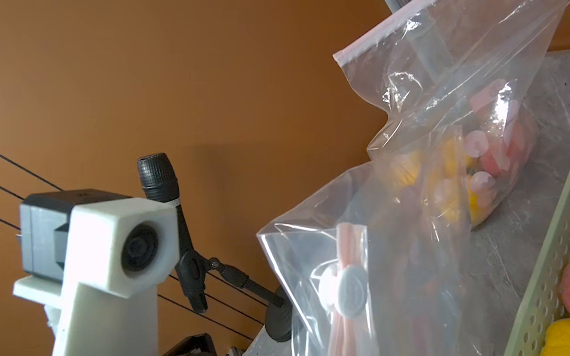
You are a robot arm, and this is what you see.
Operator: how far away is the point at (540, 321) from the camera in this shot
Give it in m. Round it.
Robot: 0.24
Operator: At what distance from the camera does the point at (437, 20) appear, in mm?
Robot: 312
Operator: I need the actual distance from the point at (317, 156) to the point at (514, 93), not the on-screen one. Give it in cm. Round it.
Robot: 39
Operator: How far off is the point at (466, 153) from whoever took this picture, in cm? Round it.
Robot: 32
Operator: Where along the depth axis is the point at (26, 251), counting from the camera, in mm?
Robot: 131
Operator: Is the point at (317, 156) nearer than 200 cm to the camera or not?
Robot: yes
